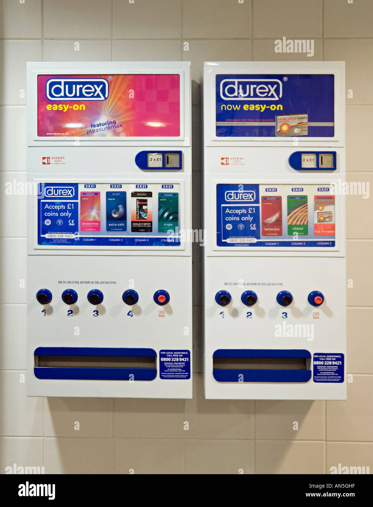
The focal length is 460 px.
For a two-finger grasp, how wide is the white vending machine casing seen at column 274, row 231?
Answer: 276 millimeters.
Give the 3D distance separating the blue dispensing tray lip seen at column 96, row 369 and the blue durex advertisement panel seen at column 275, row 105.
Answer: 644 millimeters.
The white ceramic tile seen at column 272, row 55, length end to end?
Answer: 161 millimeters.
